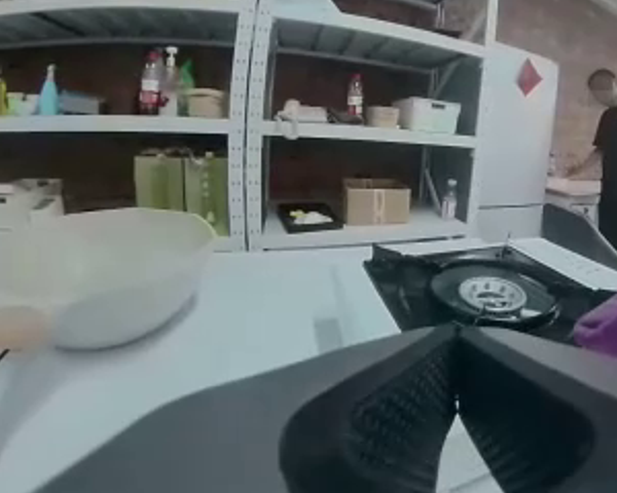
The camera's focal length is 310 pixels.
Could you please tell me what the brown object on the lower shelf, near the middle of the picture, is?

A cardboard box

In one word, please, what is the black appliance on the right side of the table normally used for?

Cooking

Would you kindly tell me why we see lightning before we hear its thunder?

Light travels much faster than sound.

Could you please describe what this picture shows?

A gripper's dark jaws reach over a white table with a pale pan and a black portable stove, with metal shelves of bottles and boxes behind it.

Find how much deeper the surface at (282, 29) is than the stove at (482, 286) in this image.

0.92 meters

